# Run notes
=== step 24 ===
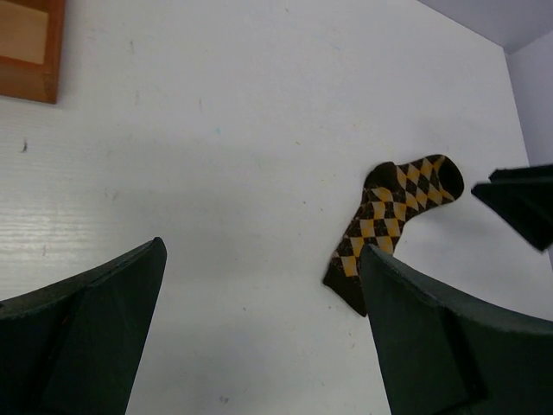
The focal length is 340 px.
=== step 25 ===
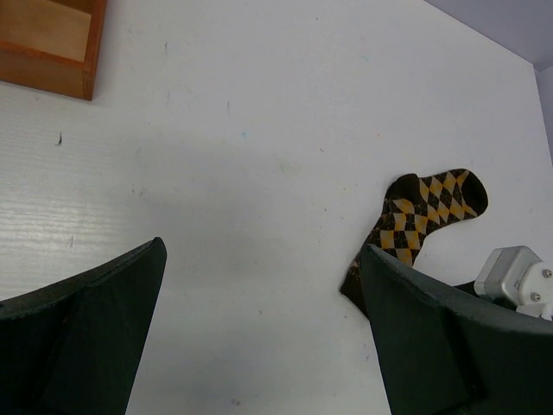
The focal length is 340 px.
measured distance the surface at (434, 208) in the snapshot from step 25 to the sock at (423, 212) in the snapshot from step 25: 2.8 cm
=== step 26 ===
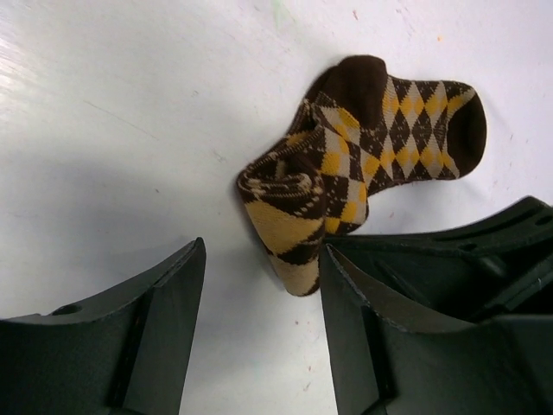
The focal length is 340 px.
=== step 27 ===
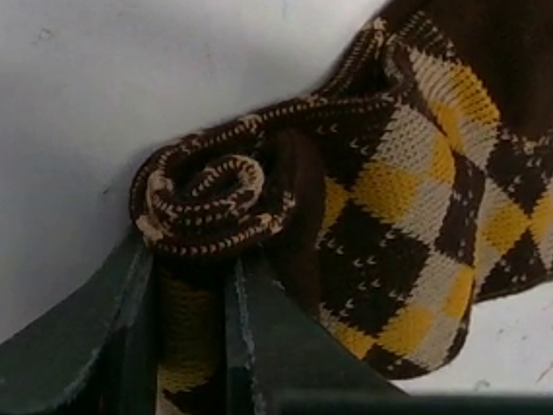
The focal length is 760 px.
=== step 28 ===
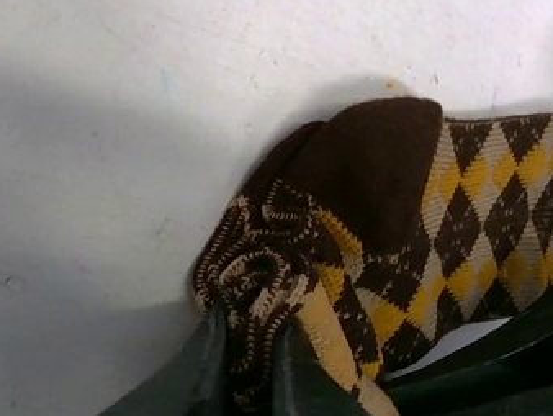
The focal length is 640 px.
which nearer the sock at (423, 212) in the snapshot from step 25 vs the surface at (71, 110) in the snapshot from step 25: the surface at (71, 110) in the snapshot from step 25
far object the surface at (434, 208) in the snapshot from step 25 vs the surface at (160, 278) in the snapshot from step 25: the surface at (434, 208) in the snapshot from step 25
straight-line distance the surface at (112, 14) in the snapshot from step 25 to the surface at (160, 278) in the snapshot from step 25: 31.1 cm
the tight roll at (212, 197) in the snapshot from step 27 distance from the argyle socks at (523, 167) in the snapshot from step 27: 9.0 cm
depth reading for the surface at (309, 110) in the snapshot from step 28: 17.1 cm
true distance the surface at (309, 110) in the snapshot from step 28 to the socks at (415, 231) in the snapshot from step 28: 5.2 cm
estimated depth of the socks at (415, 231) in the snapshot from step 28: 19.3 cm
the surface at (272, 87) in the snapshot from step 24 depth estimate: 41.9 cm
